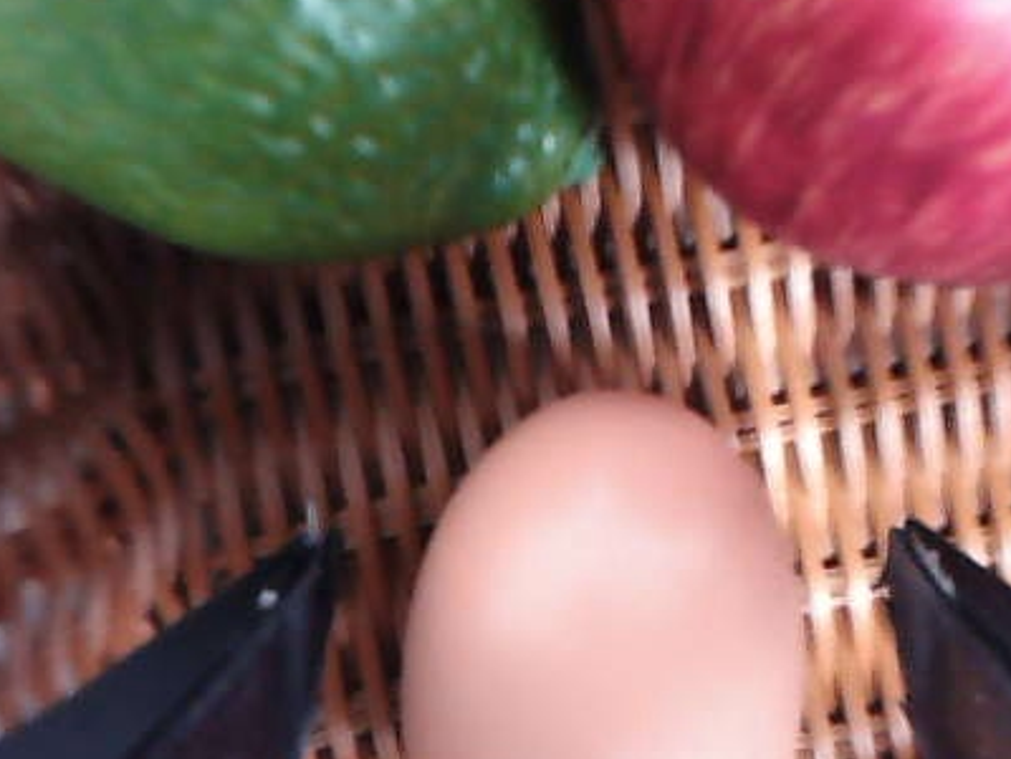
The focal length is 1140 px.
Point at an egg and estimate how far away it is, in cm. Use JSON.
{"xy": [605, 666], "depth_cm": 11.0}
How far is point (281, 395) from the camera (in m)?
0.143
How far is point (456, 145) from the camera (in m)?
0.104
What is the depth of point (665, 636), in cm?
11.1
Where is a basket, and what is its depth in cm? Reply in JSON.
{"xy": [61, 418], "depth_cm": 13.1}
